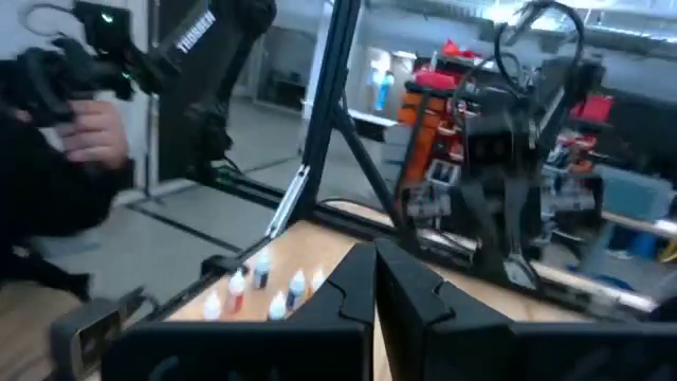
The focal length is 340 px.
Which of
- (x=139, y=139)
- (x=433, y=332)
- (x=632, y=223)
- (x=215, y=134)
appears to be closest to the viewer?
(x=433, y=332)

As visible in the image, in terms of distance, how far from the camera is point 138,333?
0.115ft

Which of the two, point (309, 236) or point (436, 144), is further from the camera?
point (436, 144)

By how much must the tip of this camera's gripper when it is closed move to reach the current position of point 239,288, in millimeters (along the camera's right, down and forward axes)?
(-125, 90, 277)

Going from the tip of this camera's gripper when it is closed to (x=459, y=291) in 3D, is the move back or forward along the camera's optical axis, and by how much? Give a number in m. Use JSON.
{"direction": "back", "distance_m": 0.039}

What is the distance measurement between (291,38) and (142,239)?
353.0 centimetres

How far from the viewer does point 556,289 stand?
23.24 inches

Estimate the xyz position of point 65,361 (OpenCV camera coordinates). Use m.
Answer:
(-0.215, 0.132, 0.265)

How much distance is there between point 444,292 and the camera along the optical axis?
0.227ft

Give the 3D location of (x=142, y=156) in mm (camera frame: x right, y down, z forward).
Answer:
(-1447, -264, 2490)

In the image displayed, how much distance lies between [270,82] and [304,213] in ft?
14.985

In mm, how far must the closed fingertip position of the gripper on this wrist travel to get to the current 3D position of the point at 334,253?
480

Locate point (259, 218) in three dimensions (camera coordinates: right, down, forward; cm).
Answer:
(-61.1, 19.8, 259.5)

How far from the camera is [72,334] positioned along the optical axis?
0.260 meters

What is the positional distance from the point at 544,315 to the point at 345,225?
35.9 centimetres

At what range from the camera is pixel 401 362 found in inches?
2.97

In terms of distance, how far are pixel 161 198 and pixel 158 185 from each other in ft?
0.635

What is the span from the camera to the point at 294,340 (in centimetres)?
3.5

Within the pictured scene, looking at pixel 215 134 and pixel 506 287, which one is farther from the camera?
pixel 215 134

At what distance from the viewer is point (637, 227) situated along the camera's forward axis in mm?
1816

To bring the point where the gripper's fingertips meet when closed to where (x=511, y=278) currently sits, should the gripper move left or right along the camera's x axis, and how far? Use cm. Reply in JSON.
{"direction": "right", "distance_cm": 28.2}

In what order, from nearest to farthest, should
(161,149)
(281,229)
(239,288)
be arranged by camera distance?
(239,288)
(281,229)
(161,149)

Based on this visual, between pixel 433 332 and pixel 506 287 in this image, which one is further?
pixel 506 287

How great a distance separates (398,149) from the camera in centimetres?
261.4

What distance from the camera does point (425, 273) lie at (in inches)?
3.10

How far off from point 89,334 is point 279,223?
0.345 metres

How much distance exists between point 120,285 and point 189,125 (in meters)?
1.297
